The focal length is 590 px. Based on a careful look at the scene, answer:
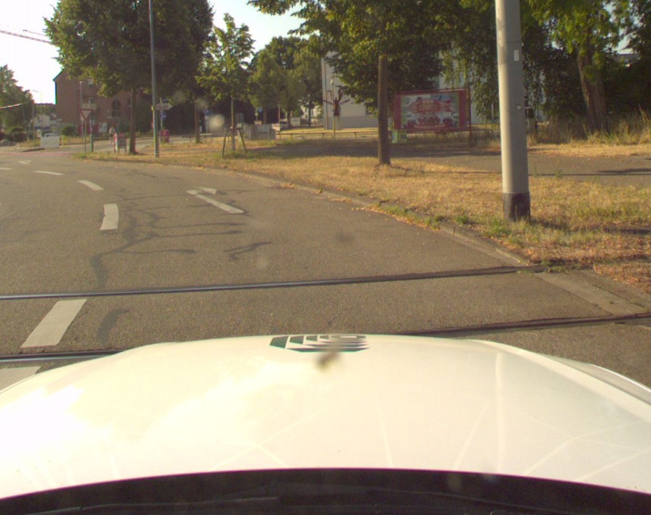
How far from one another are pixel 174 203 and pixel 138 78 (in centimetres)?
1816

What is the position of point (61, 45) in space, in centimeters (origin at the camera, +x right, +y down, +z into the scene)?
(-1366, -1054, 2825)

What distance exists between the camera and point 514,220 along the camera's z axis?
744 cm

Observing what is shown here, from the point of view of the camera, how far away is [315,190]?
1297cm

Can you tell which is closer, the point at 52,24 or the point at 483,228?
the point at 483,228

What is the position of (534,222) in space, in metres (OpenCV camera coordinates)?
(2.73, -0.47, 7.90)

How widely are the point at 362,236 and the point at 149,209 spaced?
495 cm

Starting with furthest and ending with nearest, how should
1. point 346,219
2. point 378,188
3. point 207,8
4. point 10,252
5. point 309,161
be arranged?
point 207,8 → point 309,161 → point 378,188 → point 346,219 → point 10,252

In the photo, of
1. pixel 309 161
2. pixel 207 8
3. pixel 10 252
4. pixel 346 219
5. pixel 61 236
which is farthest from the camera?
pixel 207 8

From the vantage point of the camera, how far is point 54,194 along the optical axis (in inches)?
548

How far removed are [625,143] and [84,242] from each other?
17.4 metres

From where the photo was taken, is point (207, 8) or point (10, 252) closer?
point (10, 252)

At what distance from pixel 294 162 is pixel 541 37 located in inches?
551

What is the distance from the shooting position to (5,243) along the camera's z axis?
315 inches

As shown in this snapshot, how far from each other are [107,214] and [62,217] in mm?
734

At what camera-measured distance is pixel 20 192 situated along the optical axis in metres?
14.7

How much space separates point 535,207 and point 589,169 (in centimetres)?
668

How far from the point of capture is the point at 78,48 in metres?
26.9

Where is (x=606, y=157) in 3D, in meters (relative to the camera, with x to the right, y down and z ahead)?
(7.92, -2.79, 16.60)

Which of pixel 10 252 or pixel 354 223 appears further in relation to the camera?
pixel 354 223

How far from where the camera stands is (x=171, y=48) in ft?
91.7

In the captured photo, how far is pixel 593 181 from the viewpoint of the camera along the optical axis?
11883 millimetres

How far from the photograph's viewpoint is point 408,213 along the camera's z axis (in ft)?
29.8
